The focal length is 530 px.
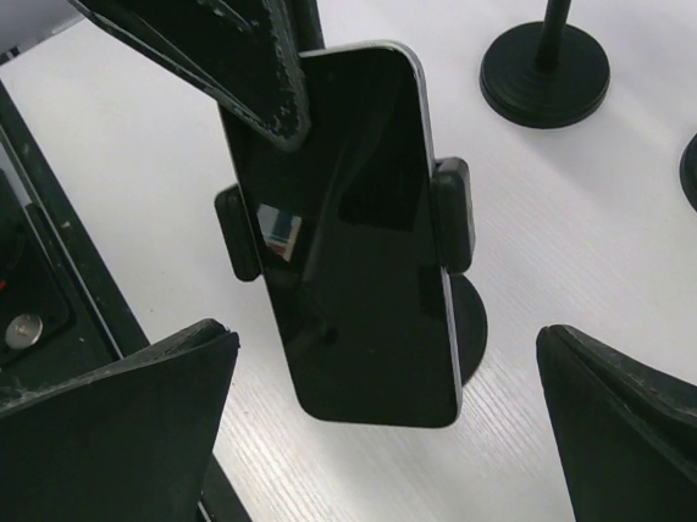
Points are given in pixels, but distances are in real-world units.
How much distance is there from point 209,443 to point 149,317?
331 millimetres

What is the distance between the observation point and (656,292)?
1.213 ft

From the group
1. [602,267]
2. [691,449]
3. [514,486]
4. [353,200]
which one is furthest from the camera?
[602,267]

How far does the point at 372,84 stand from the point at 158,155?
15.40 inches

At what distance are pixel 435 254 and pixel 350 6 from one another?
44.4cm

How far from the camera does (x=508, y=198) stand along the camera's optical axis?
42.2 cm

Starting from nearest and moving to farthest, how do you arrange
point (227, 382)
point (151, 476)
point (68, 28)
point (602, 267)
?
1. point (151, 476)
2. point (227, 382)
3. point (602, 267)
4. point (68, 28)

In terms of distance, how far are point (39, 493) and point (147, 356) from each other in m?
0.043

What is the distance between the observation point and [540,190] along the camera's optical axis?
420 millimetres

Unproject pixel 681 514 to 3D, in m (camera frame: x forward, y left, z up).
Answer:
(0.073, -0.049, -0.038)

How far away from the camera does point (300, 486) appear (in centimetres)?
36.5

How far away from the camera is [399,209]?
6.92 inches

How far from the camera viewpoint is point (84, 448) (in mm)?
81

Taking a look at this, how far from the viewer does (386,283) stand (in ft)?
0.621

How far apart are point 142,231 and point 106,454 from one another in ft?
1.366

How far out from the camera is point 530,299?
38.5 centimetres

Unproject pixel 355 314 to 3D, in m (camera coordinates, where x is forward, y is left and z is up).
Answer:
(0.199, -0.003, -0.020)

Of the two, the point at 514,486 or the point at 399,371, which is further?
the point at 514,486

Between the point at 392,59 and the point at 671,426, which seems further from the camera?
the point at 392,59

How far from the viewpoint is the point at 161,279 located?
0.451 metres

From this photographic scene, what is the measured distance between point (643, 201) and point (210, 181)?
1.204ft

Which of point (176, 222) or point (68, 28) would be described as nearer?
point (176, 222)

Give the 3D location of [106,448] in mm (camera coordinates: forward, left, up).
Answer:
(87, 38, -30)
